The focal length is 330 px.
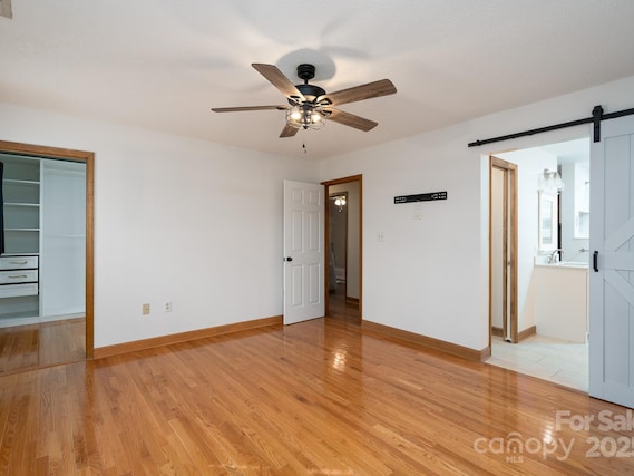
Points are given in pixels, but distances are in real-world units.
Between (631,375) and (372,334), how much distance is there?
8.02 ft

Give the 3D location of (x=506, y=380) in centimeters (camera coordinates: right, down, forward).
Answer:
(168, 127, 296)

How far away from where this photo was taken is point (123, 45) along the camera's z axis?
2068 millimetres

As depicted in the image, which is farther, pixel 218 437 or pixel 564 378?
pixel 564 378

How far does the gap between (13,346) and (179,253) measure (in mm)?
2114

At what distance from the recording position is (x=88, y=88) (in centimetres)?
268

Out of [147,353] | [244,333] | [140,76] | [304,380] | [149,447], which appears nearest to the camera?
[149,447]

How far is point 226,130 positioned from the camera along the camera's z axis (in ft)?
12.4

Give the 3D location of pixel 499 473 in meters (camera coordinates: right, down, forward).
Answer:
(0.99, 1.27, 1.80)

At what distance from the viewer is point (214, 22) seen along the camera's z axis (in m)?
1.85

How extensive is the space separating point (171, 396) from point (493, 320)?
388 centimetres

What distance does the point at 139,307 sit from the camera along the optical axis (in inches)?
147

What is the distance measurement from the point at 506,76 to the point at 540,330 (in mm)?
3340

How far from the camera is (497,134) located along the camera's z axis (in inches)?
129

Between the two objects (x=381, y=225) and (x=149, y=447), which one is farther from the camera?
(x=381, y=225)

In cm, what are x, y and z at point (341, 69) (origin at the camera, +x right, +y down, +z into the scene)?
(17, -119, 235)

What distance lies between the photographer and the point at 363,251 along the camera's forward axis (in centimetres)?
467

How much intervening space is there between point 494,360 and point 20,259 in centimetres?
612

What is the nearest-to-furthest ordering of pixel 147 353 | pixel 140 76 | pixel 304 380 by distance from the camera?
pixel 140 76 → pixel 304 380 → pixel 147 353

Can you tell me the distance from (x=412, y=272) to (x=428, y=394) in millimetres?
1605

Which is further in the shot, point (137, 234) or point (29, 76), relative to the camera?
point (137, 234)

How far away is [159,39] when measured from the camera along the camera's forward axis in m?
2.01

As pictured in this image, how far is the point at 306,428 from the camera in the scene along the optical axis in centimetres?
221
